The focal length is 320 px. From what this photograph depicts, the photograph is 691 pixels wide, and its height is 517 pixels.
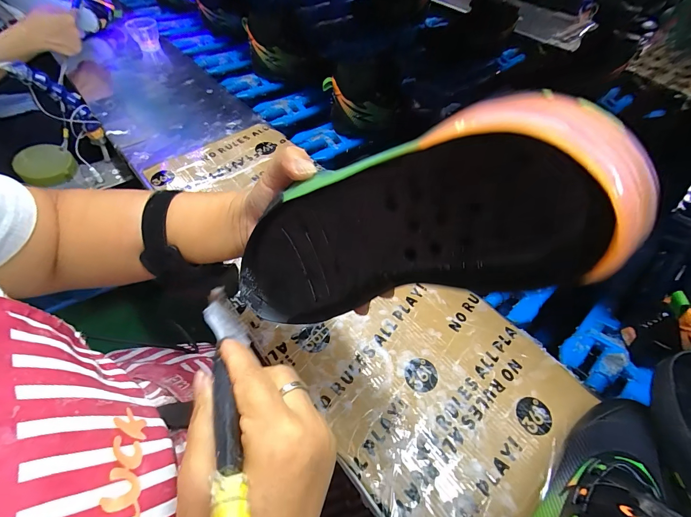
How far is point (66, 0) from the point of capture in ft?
2.38

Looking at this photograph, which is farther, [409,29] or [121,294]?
[409,29]

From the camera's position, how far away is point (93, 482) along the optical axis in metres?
0.14

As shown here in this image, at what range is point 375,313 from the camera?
0.37 m

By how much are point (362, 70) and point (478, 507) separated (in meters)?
0.66

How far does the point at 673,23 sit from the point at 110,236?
1.64 m

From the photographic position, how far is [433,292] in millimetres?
388

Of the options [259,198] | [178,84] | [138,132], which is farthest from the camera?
[178,84]

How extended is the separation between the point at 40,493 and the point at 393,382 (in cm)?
26.3

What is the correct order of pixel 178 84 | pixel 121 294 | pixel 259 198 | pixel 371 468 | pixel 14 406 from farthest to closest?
pixel 178 84 → pixel 121 294 → pixel 371 468 → pixel 259 198 → pixel 14 406

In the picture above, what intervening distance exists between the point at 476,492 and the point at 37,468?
11.86 inches

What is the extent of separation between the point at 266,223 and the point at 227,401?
0.14 meters

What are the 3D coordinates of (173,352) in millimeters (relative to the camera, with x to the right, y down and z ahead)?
(-205, 112, 378)

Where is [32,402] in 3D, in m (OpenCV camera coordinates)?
(-0.140, 0.065, 0.142)

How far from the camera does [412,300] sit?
0.38 m

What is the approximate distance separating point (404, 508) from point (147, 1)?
4.754 feet

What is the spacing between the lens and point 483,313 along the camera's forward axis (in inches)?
14.70

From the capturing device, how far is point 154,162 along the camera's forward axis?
20.22 inches

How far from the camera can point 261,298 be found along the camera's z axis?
27.2cm

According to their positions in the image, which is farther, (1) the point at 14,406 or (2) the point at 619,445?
(2) the point at 619,445

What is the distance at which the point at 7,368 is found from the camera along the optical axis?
0.470 ft

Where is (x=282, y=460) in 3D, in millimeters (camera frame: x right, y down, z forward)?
(-27, 85, 134)

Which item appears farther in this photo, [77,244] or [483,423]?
[483,423]
